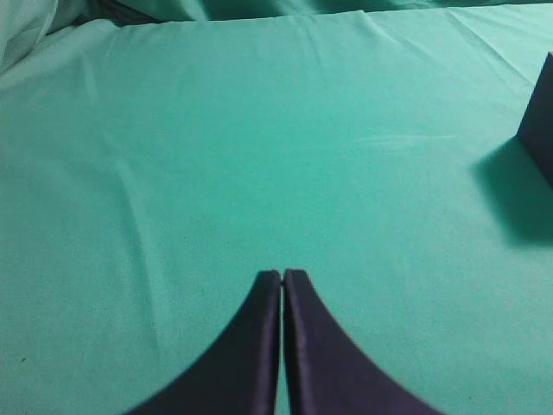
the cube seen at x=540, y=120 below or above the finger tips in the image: above
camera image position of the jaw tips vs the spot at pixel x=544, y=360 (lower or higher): higher
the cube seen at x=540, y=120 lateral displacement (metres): right: 0.213
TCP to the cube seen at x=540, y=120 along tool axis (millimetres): 251
